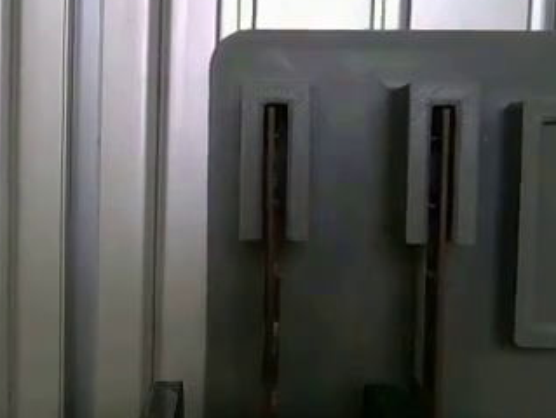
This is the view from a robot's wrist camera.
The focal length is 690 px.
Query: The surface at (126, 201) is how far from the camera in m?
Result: 0.178 m.
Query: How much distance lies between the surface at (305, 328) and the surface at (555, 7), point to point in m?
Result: 0.101 m.
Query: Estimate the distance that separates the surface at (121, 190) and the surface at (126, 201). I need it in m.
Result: 0.003 m.
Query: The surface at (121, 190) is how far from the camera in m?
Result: 0.178 m.
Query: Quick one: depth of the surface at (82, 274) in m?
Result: 0.181 m.
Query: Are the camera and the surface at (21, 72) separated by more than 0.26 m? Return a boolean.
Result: False
